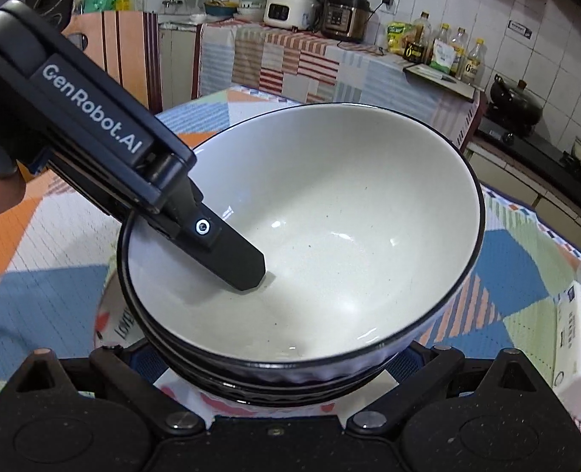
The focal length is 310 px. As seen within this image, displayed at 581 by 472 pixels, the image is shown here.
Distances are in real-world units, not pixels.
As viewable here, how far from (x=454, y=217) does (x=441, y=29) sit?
156.3cm

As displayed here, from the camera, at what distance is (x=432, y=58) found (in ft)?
3.87

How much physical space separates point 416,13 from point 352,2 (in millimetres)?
317

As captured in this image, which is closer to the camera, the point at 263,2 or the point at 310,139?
the point at 310,139

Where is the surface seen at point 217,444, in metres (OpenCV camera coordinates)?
(-0.013, 0.038, 0.048)

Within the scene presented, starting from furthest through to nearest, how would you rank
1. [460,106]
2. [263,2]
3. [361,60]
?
[263,2]
[361,60]
[460,106]

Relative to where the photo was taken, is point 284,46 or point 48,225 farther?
point 284,46

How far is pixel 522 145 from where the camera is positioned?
0.96m

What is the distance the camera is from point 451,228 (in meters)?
0.10

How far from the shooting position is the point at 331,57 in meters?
1.14

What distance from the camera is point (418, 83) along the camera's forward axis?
1017 mm

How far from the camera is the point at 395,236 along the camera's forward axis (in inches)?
5.24

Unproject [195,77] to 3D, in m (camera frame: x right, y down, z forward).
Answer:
(-0.512, -0.888, 1.555)

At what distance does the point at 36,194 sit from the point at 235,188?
0.37 meters

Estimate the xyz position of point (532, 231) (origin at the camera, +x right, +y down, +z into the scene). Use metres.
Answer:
(0.401, -0.015, 0.415)

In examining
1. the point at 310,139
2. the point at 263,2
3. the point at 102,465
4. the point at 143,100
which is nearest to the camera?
the point at 102,465

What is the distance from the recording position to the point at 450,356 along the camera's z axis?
0.261 ft

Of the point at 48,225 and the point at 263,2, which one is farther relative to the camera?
the point at 263,2

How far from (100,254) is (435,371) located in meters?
0.31

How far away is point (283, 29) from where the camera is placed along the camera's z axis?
1315mm

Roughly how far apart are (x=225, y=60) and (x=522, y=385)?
166.7 cm

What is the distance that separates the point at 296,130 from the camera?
5.79 inches

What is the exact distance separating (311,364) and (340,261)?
0.08 m
